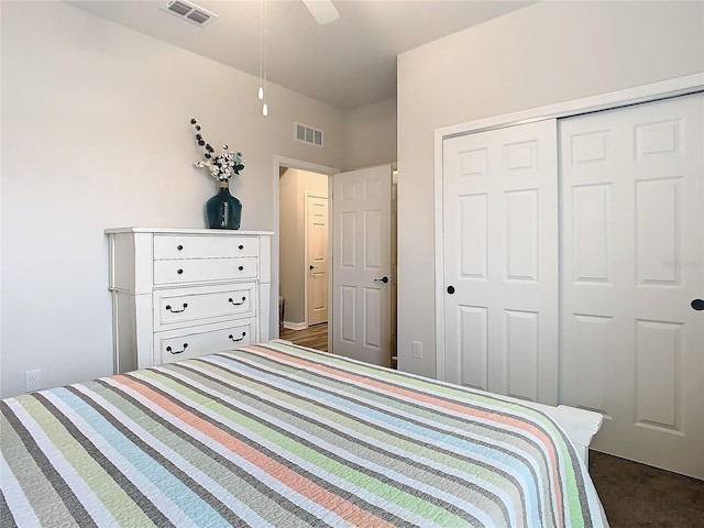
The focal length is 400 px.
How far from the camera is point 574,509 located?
92 cm

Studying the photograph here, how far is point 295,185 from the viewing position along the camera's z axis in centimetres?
580

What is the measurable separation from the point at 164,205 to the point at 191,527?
2657 millimetres

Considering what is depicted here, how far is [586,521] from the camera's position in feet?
2.99

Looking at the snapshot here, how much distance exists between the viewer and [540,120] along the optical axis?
7.88 ft

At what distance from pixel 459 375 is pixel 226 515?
2341 mm

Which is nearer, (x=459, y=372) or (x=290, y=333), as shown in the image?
(x=459, y=372)

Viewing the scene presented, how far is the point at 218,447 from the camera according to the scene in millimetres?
886

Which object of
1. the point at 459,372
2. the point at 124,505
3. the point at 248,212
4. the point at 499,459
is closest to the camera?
the point at 124,505

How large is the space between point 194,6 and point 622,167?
266cm

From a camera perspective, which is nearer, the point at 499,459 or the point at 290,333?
the point at 499,459

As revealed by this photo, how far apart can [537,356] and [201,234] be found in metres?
2.27

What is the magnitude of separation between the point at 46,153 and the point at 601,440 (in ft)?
11.9

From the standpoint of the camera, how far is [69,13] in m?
2.42

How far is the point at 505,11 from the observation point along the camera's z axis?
2.46 meters

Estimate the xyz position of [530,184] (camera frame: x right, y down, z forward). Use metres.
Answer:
(1.10, -0.49, 2.44)

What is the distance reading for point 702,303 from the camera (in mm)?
1960

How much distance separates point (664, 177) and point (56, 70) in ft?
11.4

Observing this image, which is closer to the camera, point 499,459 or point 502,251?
point 499,459

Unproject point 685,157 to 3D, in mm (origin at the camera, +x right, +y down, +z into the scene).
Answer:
(1671, -531, 1988)

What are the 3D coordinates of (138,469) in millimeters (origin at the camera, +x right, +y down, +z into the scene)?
(-432, 414, 802)

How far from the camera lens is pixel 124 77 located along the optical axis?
2.66m

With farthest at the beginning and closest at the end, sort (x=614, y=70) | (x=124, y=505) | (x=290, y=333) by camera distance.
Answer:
(x=290, y=333)
(x=614, y=70)
(x=124, y=505)
